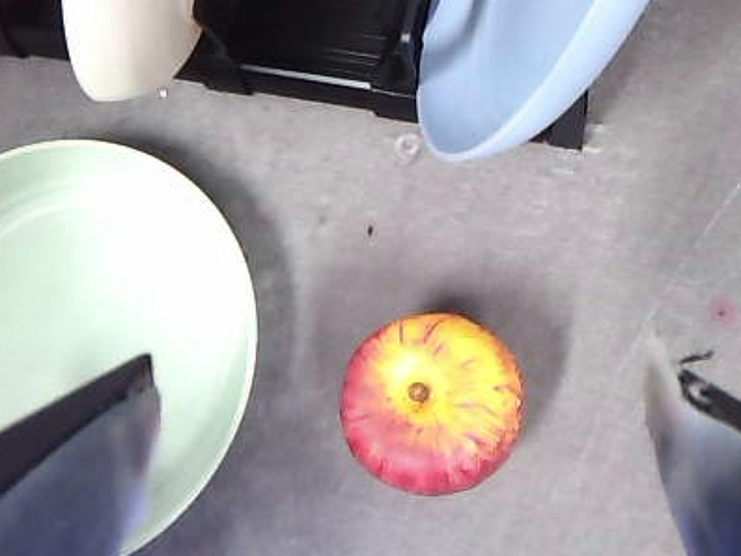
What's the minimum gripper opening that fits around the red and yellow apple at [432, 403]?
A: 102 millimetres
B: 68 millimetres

B

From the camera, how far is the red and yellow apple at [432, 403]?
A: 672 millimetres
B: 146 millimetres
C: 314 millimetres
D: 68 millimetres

C

